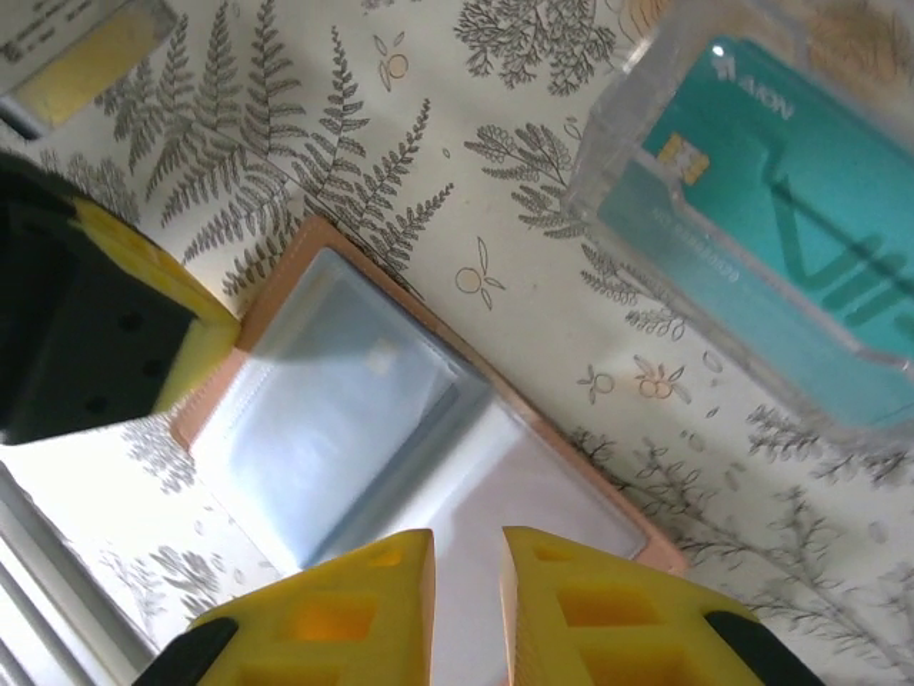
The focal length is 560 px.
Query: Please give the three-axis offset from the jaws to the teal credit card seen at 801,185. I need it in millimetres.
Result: Right 70 mm, up 53 mm, forward 47 mm.
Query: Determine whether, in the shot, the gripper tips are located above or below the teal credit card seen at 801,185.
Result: Below.
